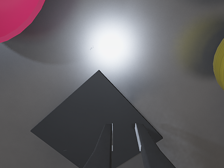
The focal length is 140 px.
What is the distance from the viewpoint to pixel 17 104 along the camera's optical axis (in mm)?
144

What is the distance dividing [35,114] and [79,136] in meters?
0.05

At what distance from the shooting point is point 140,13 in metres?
0.11

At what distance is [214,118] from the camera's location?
148 millimetres

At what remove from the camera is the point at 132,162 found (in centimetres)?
17.2

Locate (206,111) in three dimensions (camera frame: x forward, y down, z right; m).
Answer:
(0.145, 0.028, 0.097)

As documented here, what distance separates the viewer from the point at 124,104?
140 millimetres

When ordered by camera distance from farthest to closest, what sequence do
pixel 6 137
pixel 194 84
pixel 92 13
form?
pixel 6 137 → pixel 194 84 → pixel 92 13

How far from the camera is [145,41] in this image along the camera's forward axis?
121 millimetres

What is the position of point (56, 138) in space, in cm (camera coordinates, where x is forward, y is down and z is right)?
(15.6, 6.0, -6.1)

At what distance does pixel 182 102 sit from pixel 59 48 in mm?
129

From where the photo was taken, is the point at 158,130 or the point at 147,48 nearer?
the point at 147,48

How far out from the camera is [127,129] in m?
0.15

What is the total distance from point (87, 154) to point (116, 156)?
0.03 meters

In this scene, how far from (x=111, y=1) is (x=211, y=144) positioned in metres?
0.18

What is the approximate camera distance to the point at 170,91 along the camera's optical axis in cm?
13.7

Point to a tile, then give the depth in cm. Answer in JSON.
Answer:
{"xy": [88, 121], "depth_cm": 14.7}

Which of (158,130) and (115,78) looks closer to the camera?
(115,78)
